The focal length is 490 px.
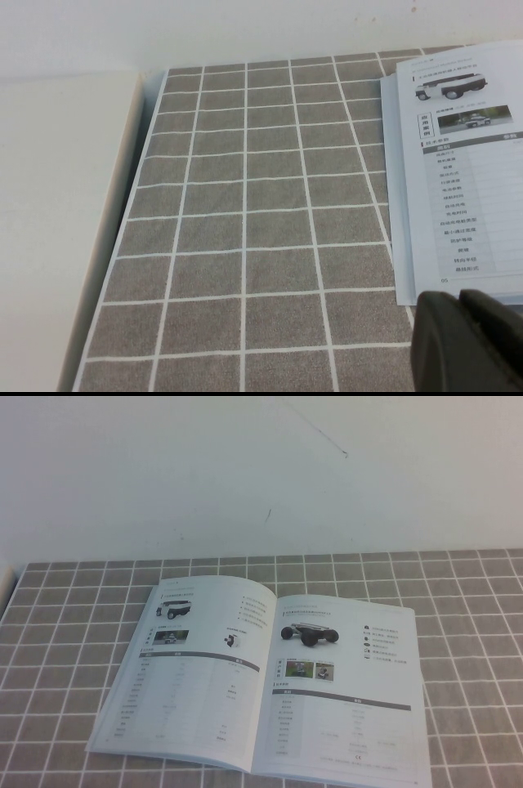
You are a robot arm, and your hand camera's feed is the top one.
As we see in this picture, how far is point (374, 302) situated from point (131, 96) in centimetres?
36.2

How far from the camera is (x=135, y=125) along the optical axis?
1.672 ft

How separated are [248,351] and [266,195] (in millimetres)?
141

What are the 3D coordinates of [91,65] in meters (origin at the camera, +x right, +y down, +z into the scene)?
(-0.195, -0.160, 0.580)

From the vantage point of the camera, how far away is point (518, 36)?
0.582 metres

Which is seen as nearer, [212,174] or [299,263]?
[299,263]

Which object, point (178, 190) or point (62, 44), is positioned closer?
point (178, 190)

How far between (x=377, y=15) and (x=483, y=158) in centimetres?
26.6

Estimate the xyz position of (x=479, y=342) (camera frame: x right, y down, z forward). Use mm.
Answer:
(38, 24, 86)

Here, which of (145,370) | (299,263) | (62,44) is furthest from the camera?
(62,44)

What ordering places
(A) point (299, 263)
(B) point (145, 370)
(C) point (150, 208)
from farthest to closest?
(C) point (150, 208), (A) point (299, 263), (B) point (145, 370)

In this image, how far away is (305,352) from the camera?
0.903ft

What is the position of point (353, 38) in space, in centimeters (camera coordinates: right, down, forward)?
(11.1, -19.1, 57.6)

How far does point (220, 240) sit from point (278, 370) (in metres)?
0.110

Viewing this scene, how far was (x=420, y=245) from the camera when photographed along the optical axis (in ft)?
1.073

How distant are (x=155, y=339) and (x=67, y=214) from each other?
0.150m

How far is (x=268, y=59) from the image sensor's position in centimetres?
58.7

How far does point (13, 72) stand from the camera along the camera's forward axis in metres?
0.582

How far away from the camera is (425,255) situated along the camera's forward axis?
32.0 cm

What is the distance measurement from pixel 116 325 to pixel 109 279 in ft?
0.128

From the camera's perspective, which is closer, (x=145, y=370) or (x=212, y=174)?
(x=145, y=370)

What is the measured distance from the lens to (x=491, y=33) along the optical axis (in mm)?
578

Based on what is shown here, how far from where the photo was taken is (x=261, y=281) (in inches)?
12.46
